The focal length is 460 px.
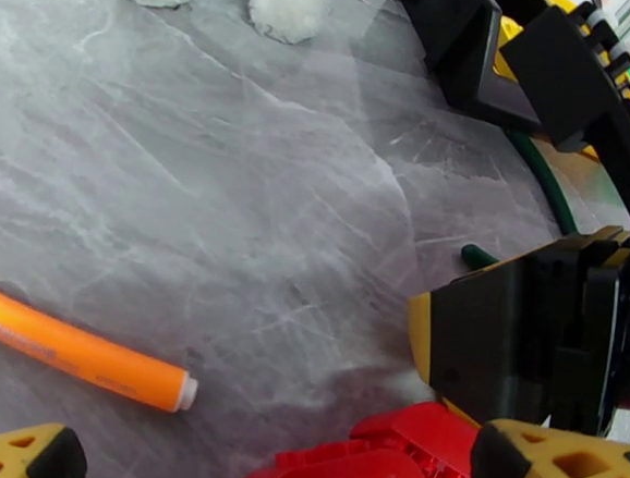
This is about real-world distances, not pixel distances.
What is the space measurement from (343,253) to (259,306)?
0.159ft

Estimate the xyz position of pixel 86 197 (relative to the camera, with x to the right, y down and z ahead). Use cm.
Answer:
(-9.2, -1.6, 16.8)

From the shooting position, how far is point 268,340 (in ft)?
0.573

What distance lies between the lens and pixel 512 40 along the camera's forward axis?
0.448ft

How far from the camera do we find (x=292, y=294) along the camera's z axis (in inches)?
7.39

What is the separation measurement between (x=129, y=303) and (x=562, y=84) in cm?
17.1

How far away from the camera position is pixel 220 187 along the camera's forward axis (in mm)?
196

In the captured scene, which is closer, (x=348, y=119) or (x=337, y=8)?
(x=348, y=119)

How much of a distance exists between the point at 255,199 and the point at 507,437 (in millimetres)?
148

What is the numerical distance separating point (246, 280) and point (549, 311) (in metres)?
0.115

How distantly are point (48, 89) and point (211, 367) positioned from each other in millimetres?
148

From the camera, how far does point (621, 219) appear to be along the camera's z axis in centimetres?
35.7

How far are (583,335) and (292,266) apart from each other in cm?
12.2

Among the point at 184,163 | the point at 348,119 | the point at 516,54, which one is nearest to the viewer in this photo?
the point at 516,54

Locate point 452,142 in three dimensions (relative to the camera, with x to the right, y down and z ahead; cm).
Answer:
(8.9, -6.1, 28.0)

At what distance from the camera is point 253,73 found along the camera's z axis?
23.6cm

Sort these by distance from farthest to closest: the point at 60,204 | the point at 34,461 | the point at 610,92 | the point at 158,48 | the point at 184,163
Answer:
the point at 158,48, the point at 184,163, the point at 60,204, the point at 610,92, the point at 34,461

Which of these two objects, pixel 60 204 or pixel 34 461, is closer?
pixel 34 461

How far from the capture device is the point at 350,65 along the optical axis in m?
0.272

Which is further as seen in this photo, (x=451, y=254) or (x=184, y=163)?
(x=451, y=254)

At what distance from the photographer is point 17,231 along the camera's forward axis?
0.490ft

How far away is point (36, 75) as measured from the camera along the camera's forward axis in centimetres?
18.0

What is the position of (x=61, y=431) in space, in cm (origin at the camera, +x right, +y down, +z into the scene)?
(-5.3, 4.2, 8.0)
